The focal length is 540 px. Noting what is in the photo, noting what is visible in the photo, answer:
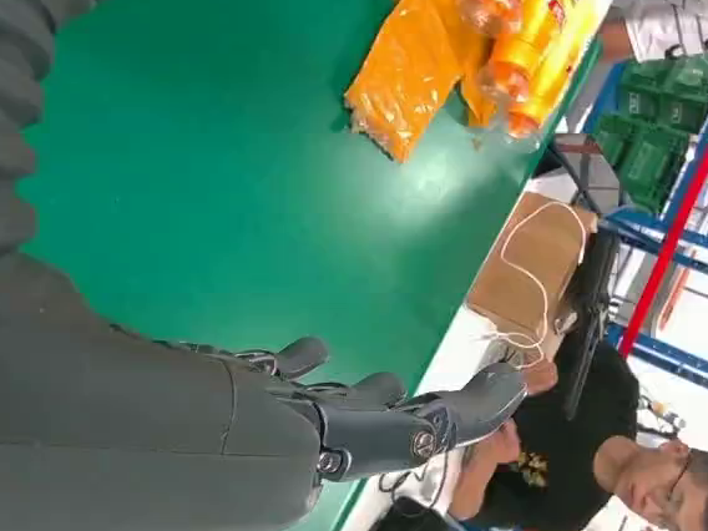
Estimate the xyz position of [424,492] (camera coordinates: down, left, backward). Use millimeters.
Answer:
(422, -132, -995)

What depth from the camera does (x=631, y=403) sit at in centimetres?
125.4

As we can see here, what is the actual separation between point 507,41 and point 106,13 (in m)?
0.393

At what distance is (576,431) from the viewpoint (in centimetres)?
122.9

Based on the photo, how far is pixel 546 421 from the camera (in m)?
1.247

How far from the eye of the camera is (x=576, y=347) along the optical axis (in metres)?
0.831

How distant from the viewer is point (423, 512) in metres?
0.878

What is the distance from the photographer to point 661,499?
41.47 inches

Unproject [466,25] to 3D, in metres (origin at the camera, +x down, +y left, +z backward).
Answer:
(-0.238, -0.112, -0.521)

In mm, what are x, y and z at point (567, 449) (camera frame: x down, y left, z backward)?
(432, -502, -1228)

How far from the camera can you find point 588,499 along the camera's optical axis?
121.5 centimetres

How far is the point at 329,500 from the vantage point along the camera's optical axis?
720 millimetres

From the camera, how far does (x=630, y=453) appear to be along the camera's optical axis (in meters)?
1.171
